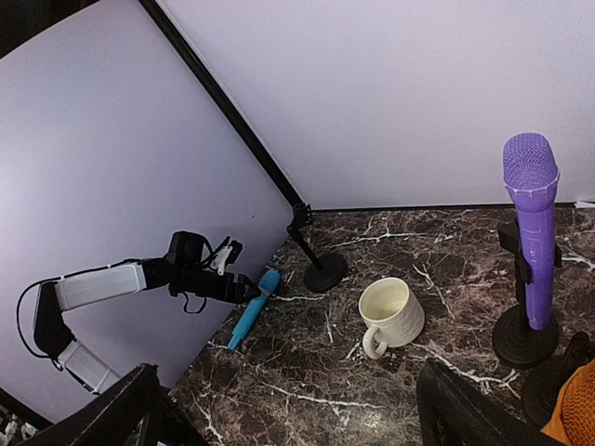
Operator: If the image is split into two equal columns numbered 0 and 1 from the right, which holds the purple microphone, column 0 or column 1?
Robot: column 0
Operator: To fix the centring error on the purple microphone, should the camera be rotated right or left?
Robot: right
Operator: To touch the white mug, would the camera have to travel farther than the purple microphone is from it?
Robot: yes
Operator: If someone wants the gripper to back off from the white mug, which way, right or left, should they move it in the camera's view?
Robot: left
